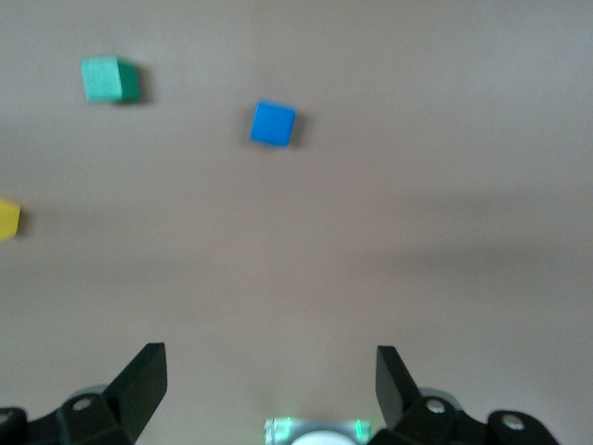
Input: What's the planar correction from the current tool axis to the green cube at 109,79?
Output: left by 22.9 cm, up by 21.0 cm
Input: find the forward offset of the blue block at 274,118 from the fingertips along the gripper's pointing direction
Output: approximately 29.3 cm
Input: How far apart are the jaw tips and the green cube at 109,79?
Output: approximately 44.7 cm
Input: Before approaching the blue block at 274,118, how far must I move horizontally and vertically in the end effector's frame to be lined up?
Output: left by 1.6 cm, up by 15.6 cm
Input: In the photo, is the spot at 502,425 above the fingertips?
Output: no
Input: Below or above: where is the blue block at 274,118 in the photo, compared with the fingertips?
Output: above
